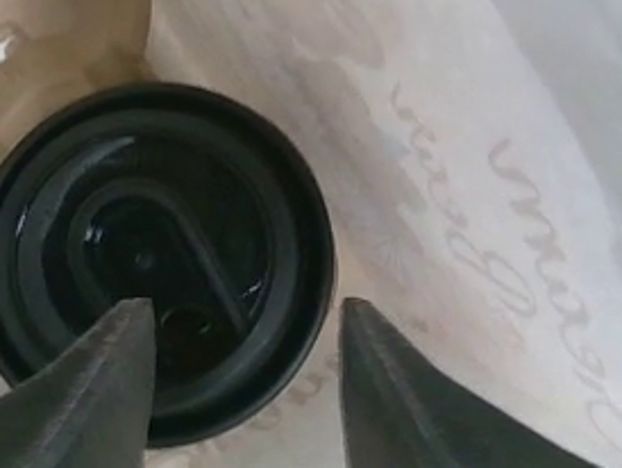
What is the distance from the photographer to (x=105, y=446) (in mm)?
103

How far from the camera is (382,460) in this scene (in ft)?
0.332

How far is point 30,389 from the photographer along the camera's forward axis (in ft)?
0.333

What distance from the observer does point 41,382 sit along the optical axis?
104 millimetres
